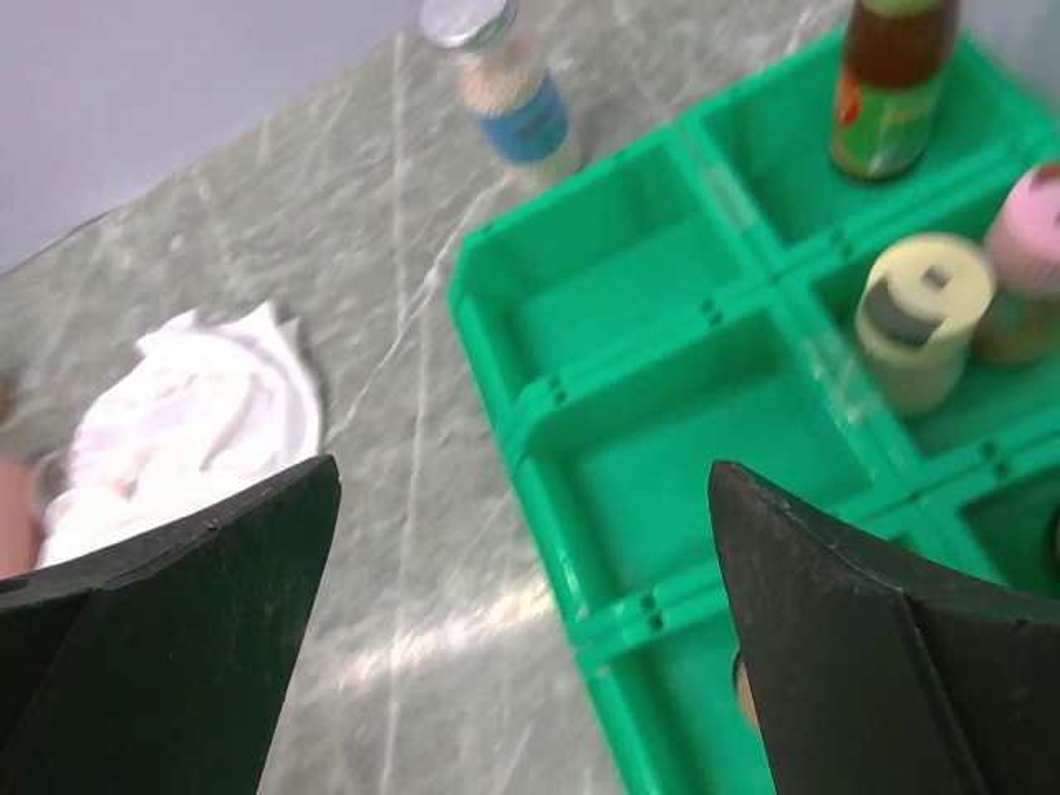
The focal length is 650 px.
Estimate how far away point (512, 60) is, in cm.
37.9
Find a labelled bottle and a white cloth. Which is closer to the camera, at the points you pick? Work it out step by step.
Labelled bottle: pixel (900, 42), depth ~ 30.5 cm
White cloth: pixel (216, 413), depth ~ 49.1 cm
Comparison: 30.5 < 49.1
Closer to the camera: labelled bottle
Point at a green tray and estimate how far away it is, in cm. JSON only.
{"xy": [656, 274], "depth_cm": 43.2}
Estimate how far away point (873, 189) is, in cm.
39.9
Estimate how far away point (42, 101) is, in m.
0.566
